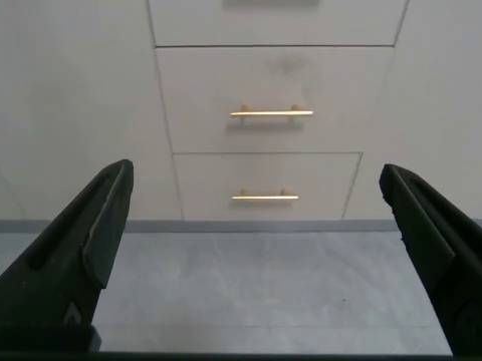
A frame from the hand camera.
Q1. Which is closer to where the photo was taken from, the pulled-out white drawer @ 322,79 or the bottom drawer @ 313,175?
A1. the pulled-out white drawer

Q2. The bottom drawer @ 313,175 — how long is it?
A2. around 37.8 centimeters

